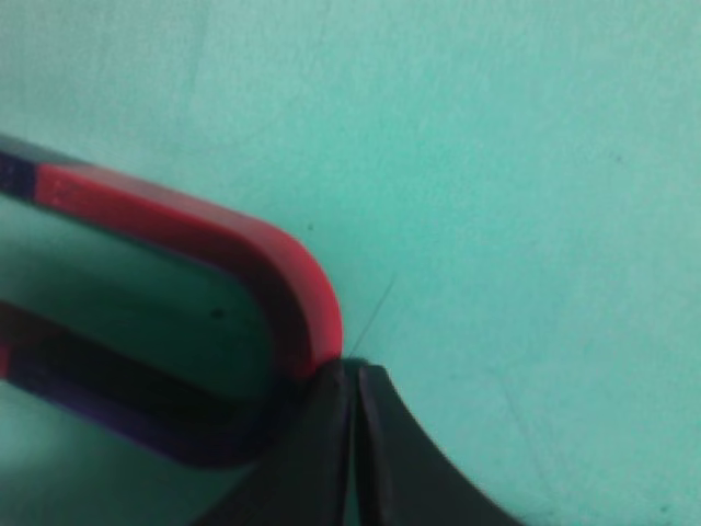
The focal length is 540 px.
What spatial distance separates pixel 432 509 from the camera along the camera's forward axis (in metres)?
0.064

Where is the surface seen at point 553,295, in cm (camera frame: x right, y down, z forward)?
(4.0, 1.0, 10.7)

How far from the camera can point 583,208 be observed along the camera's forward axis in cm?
10.3

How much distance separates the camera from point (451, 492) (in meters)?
0.068

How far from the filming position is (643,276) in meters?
0.103

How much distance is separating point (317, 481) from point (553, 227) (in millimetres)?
65

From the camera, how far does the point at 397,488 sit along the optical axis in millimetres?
69

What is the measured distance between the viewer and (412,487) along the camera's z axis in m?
0.069

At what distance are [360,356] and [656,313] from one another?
5.9 cm

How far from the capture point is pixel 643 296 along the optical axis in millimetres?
103

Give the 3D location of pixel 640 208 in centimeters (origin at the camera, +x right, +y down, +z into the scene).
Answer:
(5.3, -0.6, 10.1)

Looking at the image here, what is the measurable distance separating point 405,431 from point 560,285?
0.045m

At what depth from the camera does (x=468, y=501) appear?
6.6cm

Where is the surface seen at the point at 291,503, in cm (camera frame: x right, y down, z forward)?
(-0.7, 3.2, 6.6)

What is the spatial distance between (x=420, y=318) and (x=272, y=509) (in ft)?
0.186

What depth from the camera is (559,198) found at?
0.341ft
